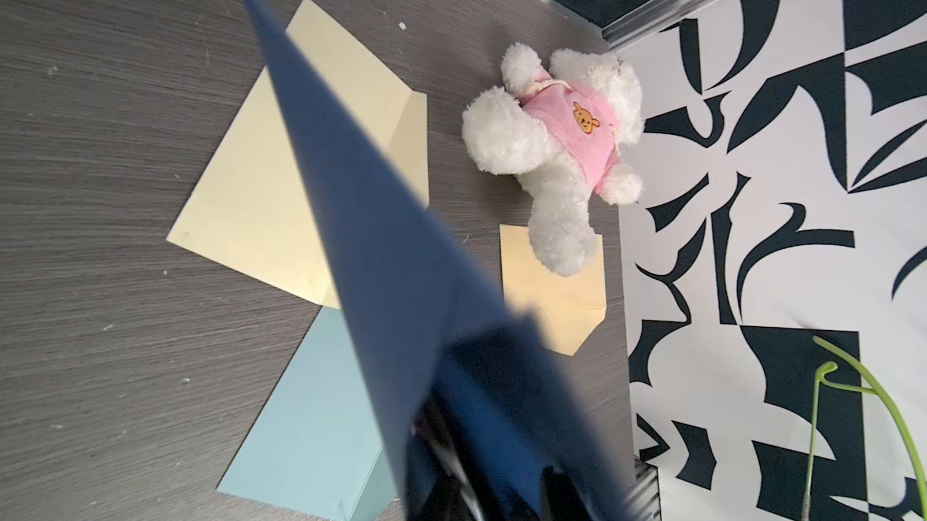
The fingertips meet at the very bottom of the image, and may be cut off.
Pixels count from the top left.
Operator: need to line the fingers up with the paper at x=245, y=223, which way, left or right? Answer in a sentence.
Robot: For the paper at x=245, y=223, it's left.
Operator: Does the extended centerline of the gripper come within 5 cm of the plush bunny? Answer yes or no.
Robot: No.
Operator: Ignoring left-right and up-down, how far ahead of the fingers along the tool axis is the paper at x=245, y=223? (in centimetres) Tell me briefly.
Robot: Something like 21.5 cm.
Operator: Forward distance along the approach axis, fingertips to the plush bunny? (in centimetres) Answer in a sentence.
Robot: I'd say 37.0 cm.
